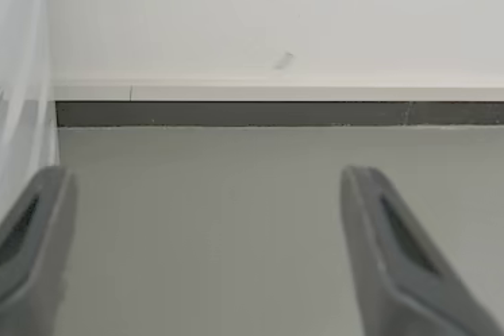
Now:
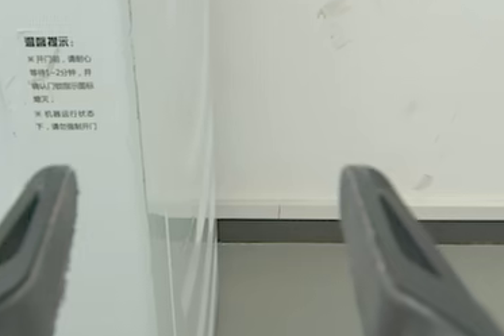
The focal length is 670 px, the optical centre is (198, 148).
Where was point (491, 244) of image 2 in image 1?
[349, 126]
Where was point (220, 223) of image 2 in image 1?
[59, 106]
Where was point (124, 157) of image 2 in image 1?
out of view
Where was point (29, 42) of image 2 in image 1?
out of view
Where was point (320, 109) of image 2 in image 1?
out of view
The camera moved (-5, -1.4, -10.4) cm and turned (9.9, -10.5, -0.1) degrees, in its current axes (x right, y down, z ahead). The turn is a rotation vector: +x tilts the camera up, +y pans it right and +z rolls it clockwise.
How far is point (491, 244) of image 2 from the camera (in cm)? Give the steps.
Match in image 1: (349, 126)
Lens distortion: small
Corrected for the turn = (349, 126) rotated by (-9.9, 10.5, 0.1) degrees = (488, 245)
Disparity in x = 488 - 491 = -3 px, too small to triangulate
Depth ~ 102.5 cm
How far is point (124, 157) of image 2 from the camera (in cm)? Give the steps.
Match in image 1: out of view, so can't triangulate
Depth ~ 33.3 cm
